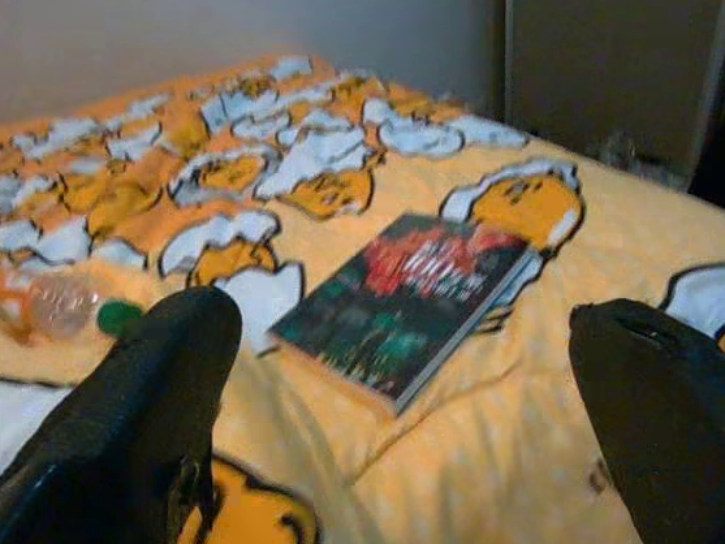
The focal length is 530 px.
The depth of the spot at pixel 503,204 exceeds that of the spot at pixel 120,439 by 47.5 centimetres.
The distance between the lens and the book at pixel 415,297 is 43.9 centimetres.
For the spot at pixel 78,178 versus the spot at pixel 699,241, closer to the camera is the spot at pixel 699,241.
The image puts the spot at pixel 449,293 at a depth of 43.1 centimetres.
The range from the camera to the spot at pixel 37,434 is 6.1 centimetres.
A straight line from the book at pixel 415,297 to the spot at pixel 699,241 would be 25.2 centimetres long.
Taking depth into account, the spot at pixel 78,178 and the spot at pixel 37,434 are 89.3 centimetres apart.
